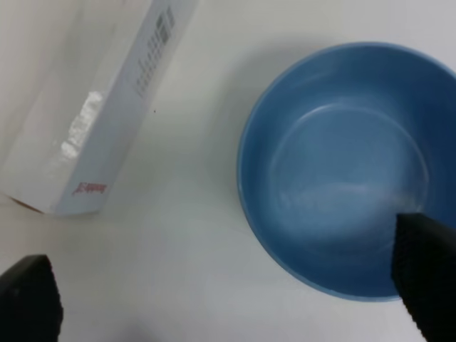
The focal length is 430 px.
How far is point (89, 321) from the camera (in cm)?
25.2
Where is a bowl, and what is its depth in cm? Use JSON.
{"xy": [343, 172], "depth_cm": 25.2}
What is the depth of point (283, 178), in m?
0.254
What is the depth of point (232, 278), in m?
0.249
